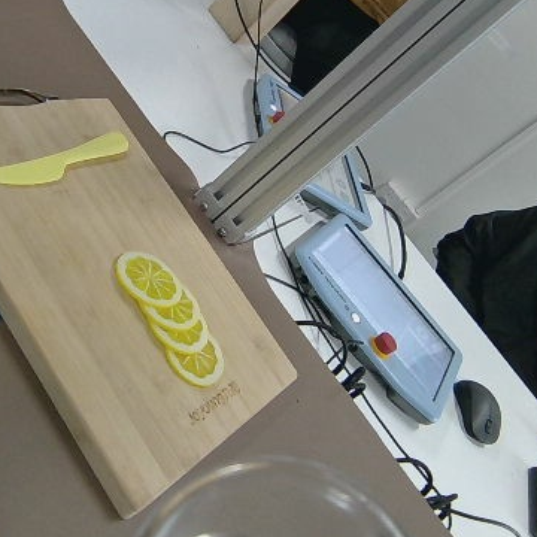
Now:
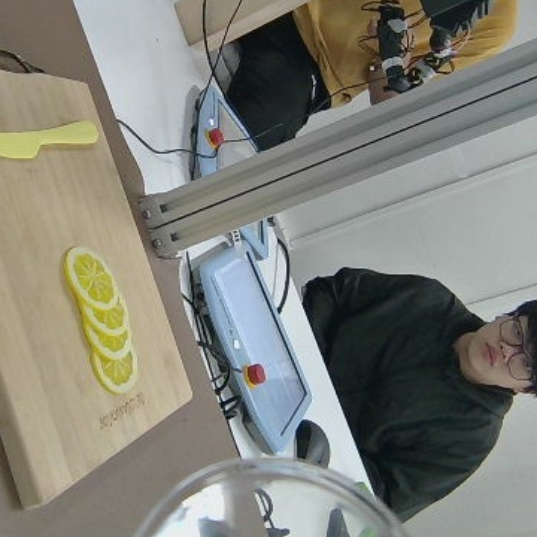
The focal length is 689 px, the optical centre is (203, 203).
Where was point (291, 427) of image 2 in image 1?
[444, 390]
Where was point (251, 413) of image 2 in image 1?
[391, 384]
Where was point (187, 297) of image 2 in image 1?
[287, 282]
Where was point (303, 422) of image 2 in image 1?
[459, 384]
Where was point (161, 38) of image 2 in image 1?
[201, 43]
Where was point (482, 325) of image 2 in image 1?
out of view
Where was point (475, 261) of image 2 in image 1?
out of view
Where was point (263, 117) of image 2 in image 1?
hidden
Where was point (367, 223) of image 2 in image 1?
[491, 166]
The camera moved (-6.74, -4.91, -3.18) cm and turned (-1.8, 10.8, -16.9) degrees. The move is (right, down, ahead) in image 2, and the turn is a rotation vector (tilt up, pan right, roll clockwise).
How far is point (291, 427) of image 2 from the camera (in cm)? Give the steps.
Match in image 1: (444, 390)
Lens distortion: small
Corrected for the turn = (444, 390) rotated by (1.8, -10.8, 16.9) degrees = (249, 401)
Disparity in x = 249 − 291 = -42 px
Pixels from centre = 249 − 203 = 46 px
Depth = (focal length × move right − pixels from centre × move ahead) ÷ disparity = (689 × (-6.74) − 46 × (-3.18)) ÷ (-42) = (-4643.86 − (-146.28)) ÷ (-42) = -4497.58 ÷ (-42) = 107.1 cm
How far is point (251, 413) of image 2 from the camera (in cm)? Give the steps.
Match in image 1: (391, 384)
Lens distortion: small
Corrected for the turn = (391, 384) rotated by (1.8, -10.8, 16.9) degrees = (203, 384)
Disparity in x = 203 − 251 = -48 px
Pixels from centre = 203 − 203 = 0 px
Depth = (focal length × move right − pixels from centre × move ahead) ÷ disparity = (689 × (-6.74) − 0 × (-3.18)) ÷ (-48) = (-4643.86 − 0) ÷ (-48) = -4643.86 ÷ (-48) = 96.7 cm
